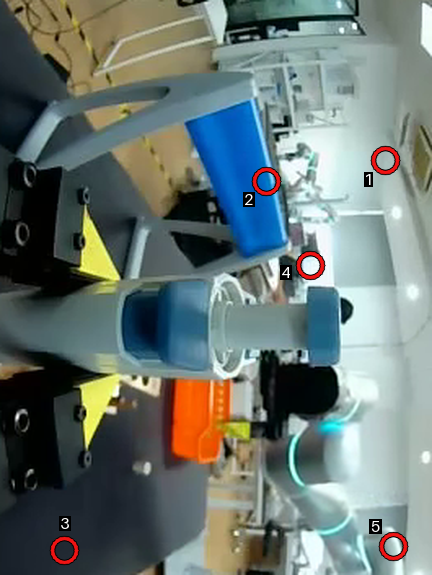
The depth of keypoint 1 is 5.3 metres.
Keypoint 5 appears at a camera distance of 0.5 metres.
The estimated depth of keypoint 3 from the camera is 0.3 metres.
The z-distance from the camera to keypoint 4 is 6.1 metres.
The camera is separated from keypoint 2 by 0.4 metres.
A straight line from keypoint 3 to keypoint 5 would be 0.7 metres long.
